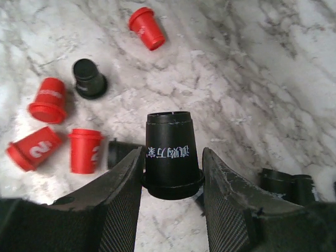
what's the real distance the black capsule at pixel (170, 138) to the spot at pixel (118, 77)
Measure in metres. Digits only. 0.192
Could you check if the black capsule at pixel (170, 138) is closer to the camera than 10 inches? yes
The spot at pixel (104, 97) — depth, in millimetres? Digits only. 286
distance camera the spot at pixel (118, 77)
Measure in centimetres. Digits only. 29.4
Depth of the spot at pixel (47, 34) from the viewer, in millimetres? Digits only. 303
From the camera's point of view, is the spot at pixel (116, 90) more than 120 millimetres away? yes
